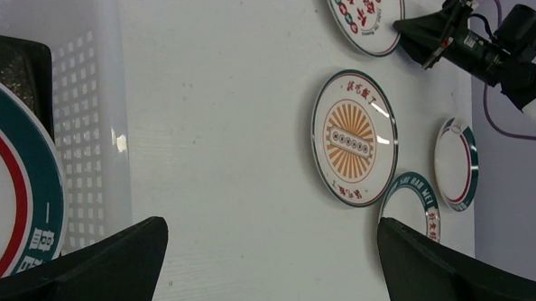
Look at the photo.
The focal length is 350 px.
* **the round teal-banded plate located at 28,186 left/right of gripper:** left
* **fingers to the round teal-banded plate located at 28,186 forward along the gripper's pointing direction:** 6.0 centimetres
